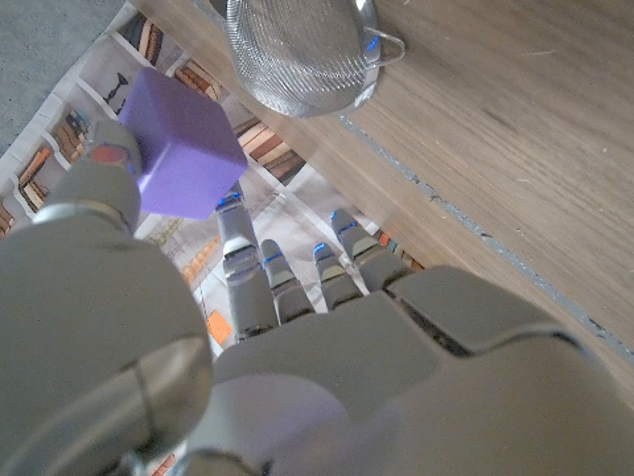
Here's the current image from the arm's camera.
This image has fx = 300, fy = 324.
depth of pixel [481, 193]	26 cm
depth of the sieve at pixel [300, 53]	20 cm
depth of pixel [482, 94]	18 cm
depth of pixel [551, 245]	24 cm
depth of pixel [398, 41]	20 cm
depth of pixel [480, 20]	15 cm
